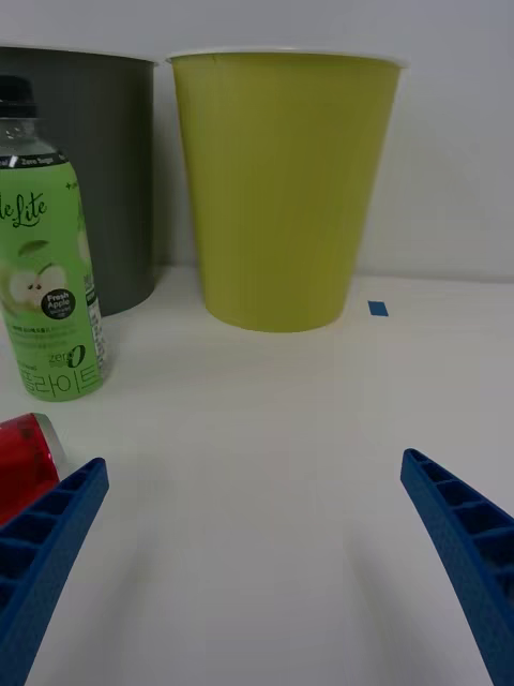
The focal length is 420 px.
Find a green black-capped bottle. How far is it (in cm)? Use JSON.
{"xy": [50, 277], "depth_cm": 26.5}
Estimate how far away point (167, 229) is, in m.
0.536
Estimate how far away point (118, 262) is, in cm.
41.0
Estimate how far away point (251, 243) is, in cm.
36.6
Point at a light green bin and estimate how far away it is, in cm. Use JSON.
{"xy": [281, 183], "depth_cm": 33.4}
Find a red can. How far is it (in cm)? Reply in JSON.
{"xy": [24, 463], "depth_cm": 19.7}
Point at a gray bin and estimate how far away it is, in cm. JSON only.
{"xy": [105, 177], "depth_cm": 36.3}
